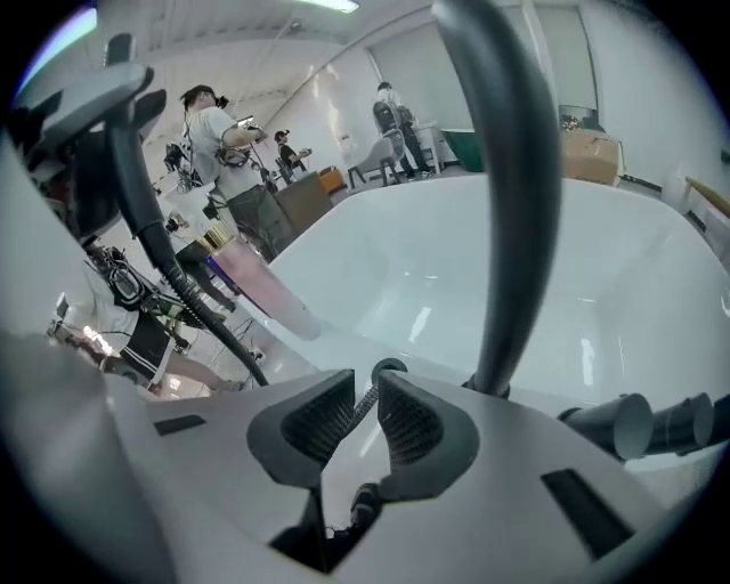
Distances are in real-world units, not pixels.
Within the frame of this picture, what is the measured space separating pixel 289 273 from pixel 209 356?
172.8 cm

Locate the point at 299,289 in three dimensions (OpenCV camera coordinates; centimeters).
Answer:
(-26.9, 1.1, 67.5)

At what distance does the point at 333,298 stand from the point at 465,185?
0.70 metres

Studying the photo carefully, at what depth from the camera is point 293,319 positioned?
26.2 centimetres

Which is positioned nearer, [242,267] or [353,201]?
[242,267]

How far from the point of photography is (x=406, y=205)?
696 mm

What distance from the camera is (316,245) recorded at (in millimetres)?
720

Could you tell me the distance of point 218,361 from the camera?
4.171ft

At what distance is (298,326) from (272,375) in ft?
3.27

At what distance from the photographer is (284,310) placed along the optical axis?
9.88 inches

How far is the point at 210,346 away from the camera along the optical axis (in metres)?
1.50

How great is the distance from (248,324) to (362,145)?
3.81m

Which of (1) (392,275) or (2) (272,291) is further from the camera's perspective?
(1) (392,275)

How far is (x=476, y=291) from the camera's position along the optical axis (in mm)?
695

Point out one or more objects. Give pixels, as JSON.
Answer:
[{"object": "small dark ring", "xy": [386, 365]}, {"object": "metal hose", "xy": [366, 399]}]

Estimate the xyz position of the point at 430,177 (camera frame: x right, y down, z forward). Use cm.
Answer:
(102.7, -173.7, 241.1)

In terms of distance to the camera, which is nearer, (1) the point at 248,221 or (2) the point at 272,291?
(2) the point at 272,291

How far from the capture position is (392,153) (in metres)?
1.28
